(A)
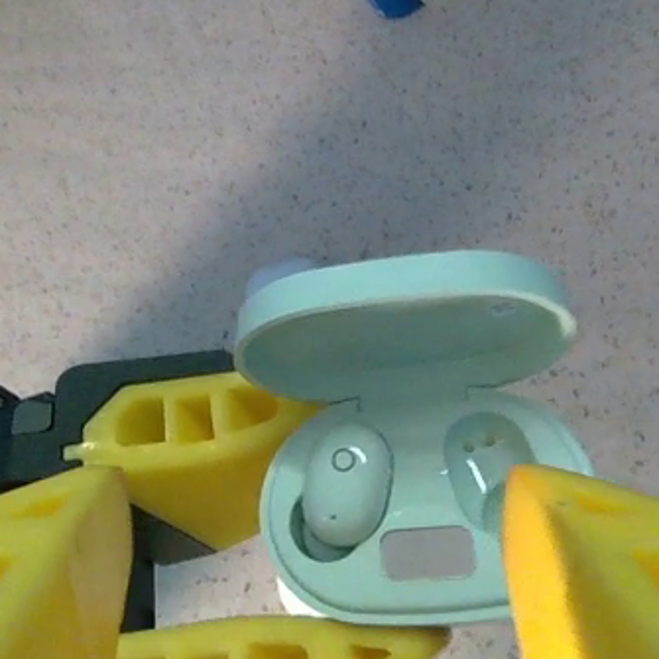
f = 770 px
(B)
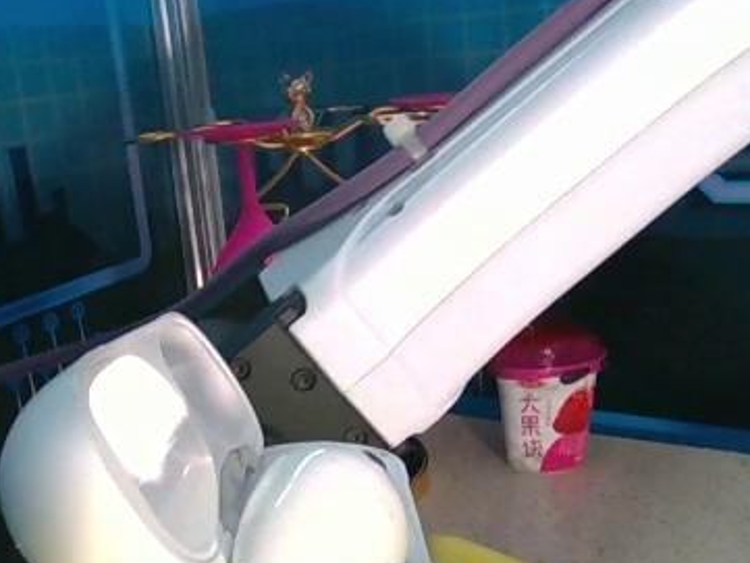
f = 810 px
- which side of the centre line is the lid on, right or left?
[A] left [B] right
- [A] left
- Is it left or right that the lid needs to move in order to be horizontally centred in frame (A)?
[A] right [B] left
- [B] left
